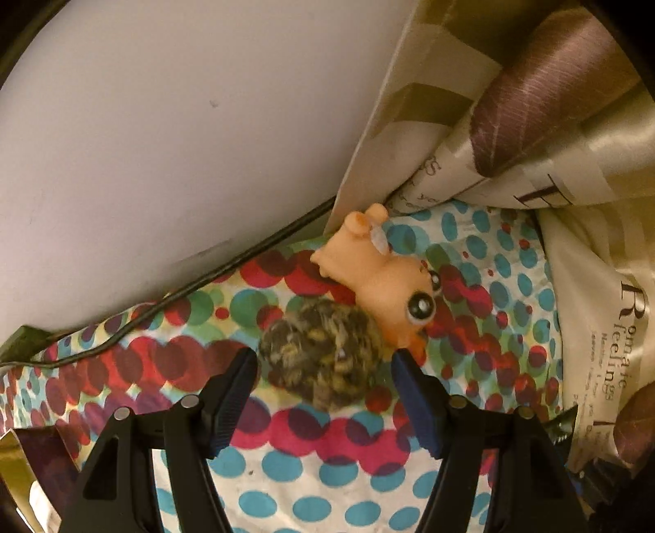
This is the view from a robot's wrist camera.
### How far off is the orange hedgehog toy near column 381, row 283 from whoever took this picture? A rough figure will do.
about 12 cm

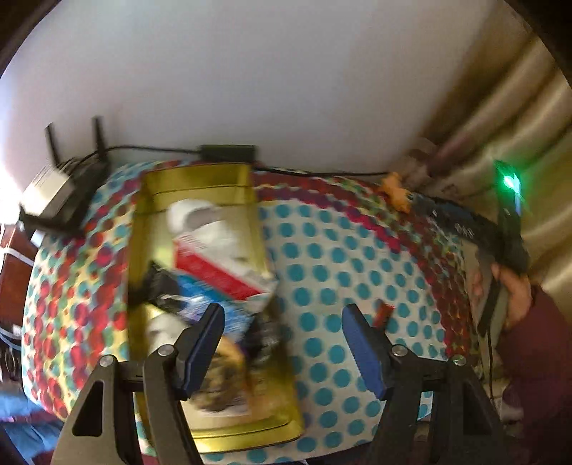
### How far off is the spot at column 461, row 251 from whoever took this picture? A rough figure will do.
about 38 cm

